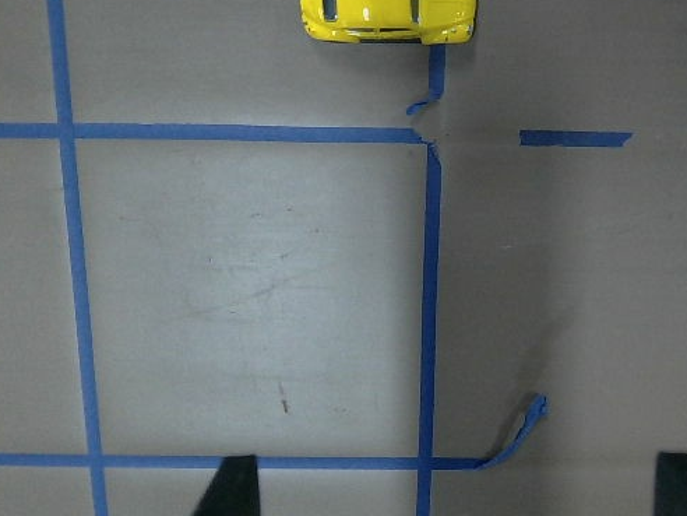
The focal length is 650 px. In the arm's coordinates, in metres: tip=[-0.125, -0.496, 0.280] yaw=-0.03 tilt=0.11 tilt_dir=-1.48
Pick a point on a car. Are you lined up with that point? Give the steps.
Car: pixel (355, 2)
Where the gripper would land: (422, 222)
Offset right in the image ~ -0.039 m
Offset up in the image ~ 0.140 m
Image right, in the arm's axes = (cos(yaw), sin(yaw)) = (cos(-0.03), sin(-0.03)) = (1.000, -0.030)
Image up, in the arm's axes = (-sin(yaw), cos(yaw)) = (0.030, 1.000)
Move = offset right * image right + offset up * image up = -0.039 * (1.000, -0.030) + 0.140 * (0.030, 1.000) = (-0.035, 0.141) m
Target = tip + move = (-0.125, -0.496) + (-0.035, 0.141) = (-0.160, -0.355) m
Distance to move = sqrt((-0.035)**2 + 0.141**2) = 0.145 m
Lined up (within 0.02 m)? 0.145 >= 0.02, so no
